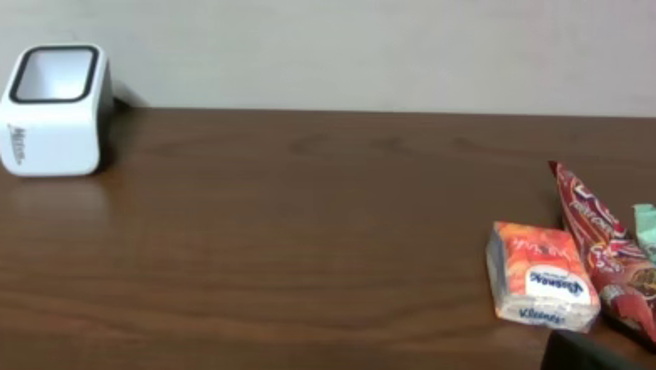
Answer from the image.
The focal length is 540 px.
Query: Give me the depth of the surface at (440, 9).
Result: I'd estimate 574 millimetres.
Query: Tell me how far into the scene the surface at (360, 290) sits, measured from the camera.
Result: The camera is 366 millimetres from the surface at (360, 290).
Query: closer to camera: the surface at (596, 245) or the surface at (479, 201)?
Result: It looks like the surface at (596, 245) is nearer.
Query: depth of the surface at (389, 250)
Result: Its depth is about 405 millimetres.
